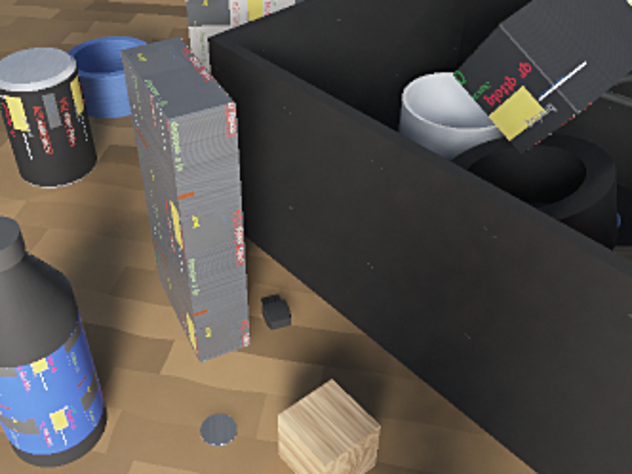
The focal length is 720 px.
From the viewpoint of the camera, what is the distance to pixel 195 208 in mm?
416

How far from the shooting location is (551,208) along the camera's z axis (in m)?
0.446

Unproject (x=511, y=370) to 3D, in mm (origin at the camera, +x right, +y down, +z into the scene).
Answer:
(111, 76, 427)

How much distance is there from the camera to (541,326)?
392 millimetres

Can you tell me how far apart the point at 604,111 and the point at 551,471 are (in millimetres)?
335

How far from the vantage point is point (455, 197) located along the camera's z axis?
0.396m

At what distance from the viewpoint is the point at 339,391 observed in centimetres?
44.0

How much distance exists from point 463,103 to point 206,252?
30.0 centimetres

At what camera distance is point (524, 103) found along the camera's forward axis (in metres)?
0.474

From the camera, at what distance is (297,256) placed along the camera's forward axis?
554mm

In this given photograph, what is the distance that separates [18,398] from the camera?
39.2cm

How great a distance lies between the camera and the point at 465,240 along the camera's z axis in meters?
0.406

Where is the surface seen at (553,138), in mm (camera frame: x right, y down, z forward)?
(160, -68, 508)

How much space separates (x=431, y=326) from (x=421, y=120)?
0.576 feet

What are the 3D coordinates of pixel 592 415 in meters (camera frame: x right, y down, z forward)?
(0.144, 0.093, 0.394)
